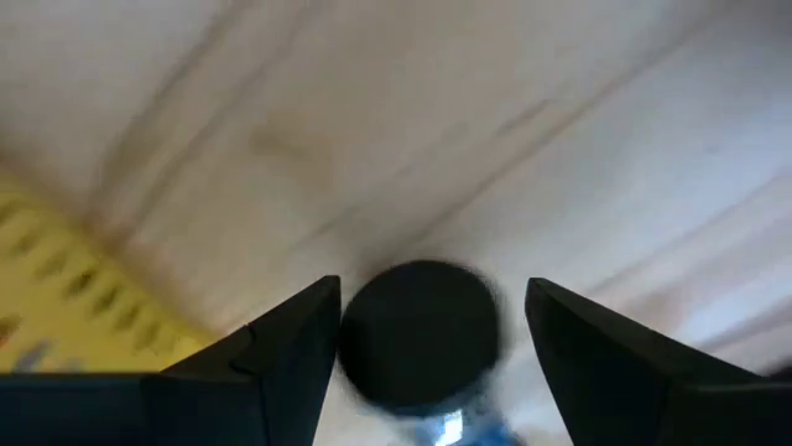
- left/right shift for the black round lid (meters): 0.005 to the left
